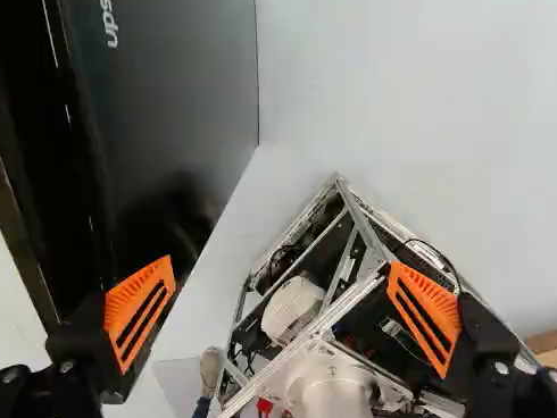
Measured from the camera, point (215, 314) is 115.3 cm away.
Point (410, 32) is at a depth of 76.3 cm.
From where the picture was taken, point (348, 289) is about 45.1 cm away.
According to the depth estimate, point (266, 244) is 103.0 cm from the camera.
